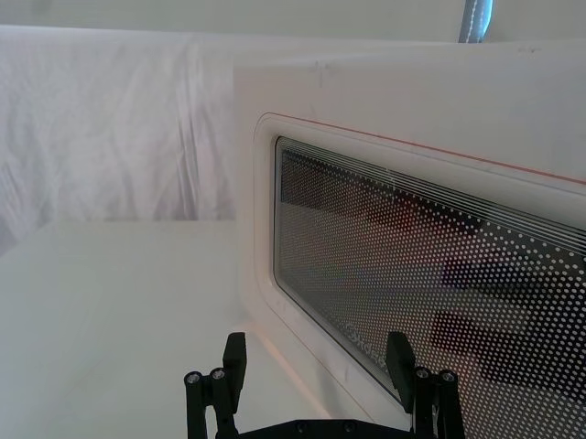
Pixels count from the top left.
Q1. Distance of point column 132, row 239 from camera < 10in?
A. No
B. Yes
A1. A. No

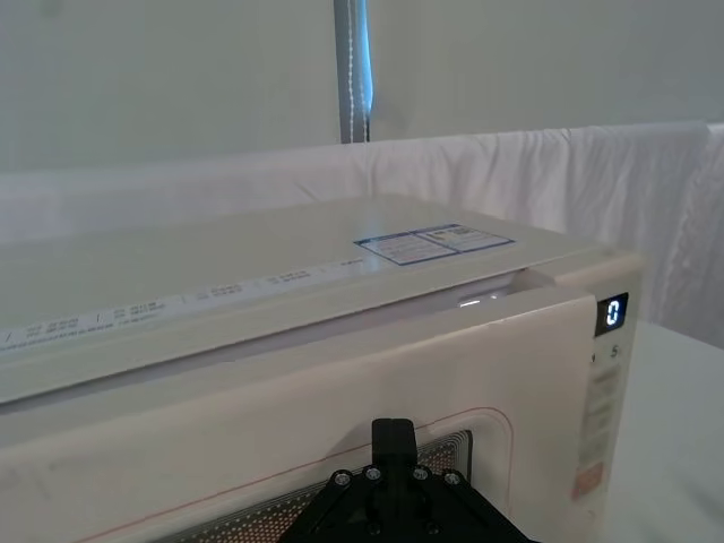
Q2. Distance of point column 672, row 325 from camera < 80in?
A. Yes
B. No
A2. A. Yes

